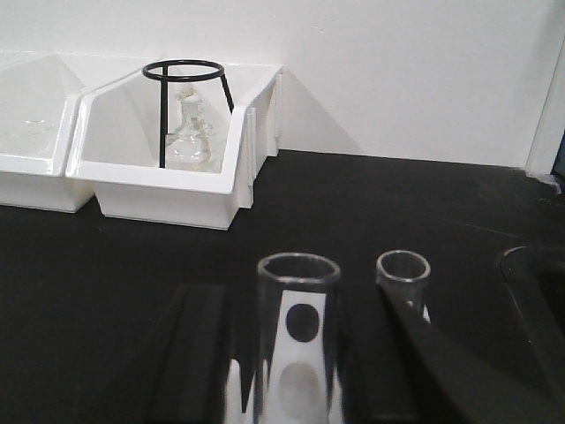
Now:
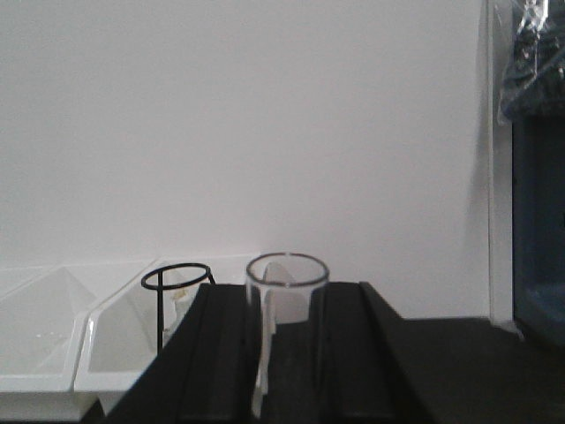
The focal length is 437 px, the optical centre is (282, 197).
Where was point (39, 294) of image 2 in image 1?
[27, 78]
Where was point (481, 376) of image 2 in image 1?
[510, 219]
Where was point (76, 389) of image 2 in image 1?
[68, 175]
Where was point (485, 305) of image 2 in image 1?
[524, 151]
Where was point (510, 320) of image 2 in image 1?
[548, 172]
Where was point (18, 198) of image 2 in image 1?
out of view
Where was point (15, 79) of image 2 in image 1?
out of view
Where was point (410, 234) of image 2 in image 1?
[462, 60]
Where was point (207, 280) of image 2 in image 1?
[220, 81]
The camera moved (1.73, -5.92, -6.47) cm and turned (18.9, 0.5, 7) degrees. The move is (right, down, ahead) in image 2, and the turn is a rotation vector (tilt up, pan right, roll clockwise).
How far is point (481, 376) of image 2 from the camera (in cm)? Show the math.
Match in image 1: (510, 219)
Lens distortion: small
Corrected for the turn = (510, 219) rotated by (-18.9, -0.5, -7) degrees = (530, 340)
Disparity in x = 530 − 481 = 49 px
Pixels from centre = 530 − 282 = 248 px
Depth = (focal length × move right − pixels from centre × move ahead) ÷ disparity = (437 × 1.73 − 248 × (-6.47)) ÷ 49 = (756.01 − (-1604.56)) ÷ 49 = 2360.57 ÷ 49 = 48.2 cm
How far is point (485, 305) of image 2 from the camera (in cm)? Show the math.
Match in image 1: (524, 151)
Lens distortion: small
Corrected for the turn = (524, 151) rotated by (-18.9, -0.5, -7) degrees = (523, 267)
Disparity in x = 523 − 485 = 38 px
Pixels from centre = 523 − 282 = 241 px
Depth = (focal length × move right − pixels from centre × move ahead) ÷ disparity = (437 × 1.73 − 241 × (-6.47)) ÷ 38 = (756.01 − (-1559.27)) ÷ 38 = 2315.28 ÷ 38 = 60.9 cm
